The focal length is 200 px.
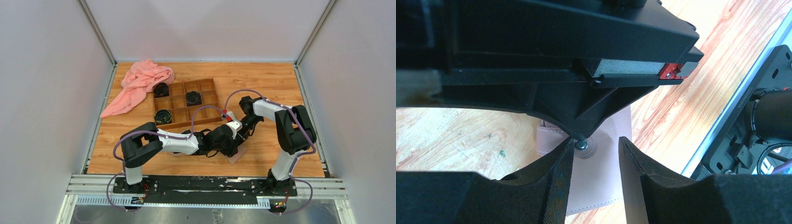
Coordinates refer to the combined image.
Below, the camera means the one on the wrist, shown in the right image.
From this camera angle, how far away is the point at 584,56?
0.048 metres

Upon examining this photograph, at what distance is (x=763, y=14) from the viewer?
257 millimetres

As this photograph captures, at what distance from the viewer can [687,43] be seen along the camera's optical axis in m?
0.063

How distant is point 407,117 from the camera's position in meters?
0.134

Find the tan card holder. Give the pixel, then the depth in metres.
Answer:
(602, 177), 0.182 metres

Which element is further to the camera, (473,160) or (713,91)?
(713,91)

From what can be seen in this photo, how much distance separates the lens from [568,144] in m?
0.122

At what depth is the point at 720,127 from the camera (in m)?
0.237

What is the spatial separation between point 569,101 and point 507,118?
78 millimetres

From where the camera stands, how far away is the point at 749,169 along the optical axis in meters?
0.244

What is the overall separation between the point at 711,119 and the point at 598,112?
171 millimetres

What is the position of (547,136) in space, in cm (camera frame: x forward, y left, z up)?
(15.2, 3.8, -1.7)

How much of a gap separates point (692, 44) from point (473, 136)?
153 mm

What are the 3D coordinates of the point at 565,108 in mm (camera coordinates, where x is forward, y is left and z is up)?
(105, 17, 3)

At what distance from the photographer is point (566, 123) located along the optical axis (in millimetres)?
117

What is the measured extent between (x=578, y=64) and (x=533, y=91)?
0.022m

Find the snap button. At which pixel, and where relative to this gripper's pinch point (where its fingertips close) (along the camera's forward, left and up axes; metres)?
(585, 146), offset (0.023, 0.010, -0.009)

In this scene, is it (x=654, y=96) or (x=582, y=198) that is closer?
(x=582, y=198)

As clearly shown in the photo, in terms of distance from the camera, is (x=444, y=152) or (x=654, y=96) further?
(x=654, y=96)
